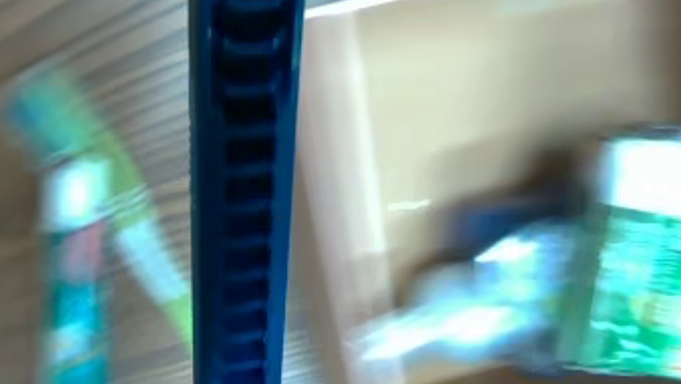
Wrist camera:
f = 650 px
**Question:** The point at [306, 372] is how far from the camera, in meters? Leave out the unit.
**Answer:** 0.307

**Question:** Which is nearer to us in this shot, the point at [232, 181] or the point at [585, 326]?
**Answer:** point at [232, 181]

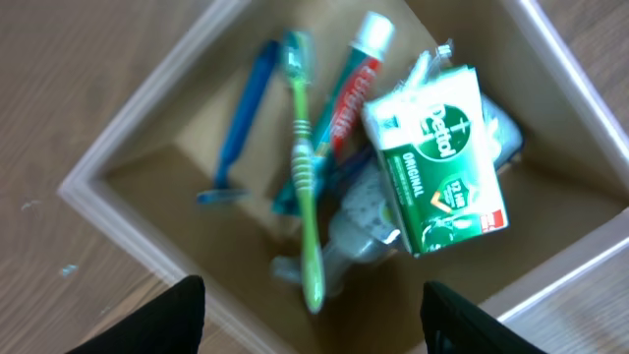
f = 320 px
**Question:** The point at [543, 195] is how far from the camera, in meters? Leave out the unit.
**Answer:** 0.183

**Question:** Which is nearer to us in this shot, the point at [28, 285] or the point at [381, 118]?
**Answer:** point at [381, 118]

